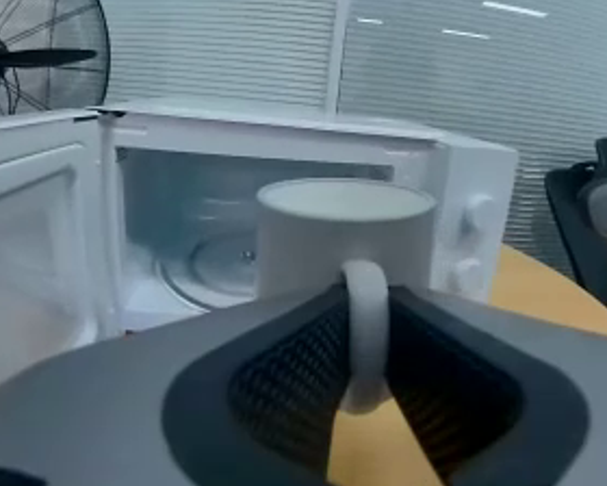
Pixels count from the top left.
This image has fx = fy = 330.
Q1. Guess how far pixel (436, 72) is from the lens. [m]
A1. approximately 0.802 m

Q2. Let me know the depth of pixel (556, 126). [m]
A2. approximately 0.807 m

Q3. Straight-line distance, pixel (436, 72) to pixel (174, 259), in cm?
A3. approximately 82.9 cm

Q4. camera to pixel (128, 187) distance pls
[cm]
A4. approximately 35.5 cm

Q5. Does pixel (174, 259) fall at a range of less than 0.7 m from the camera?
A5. yes

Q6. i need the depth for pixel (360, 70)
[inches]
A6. approximately 32.9 in

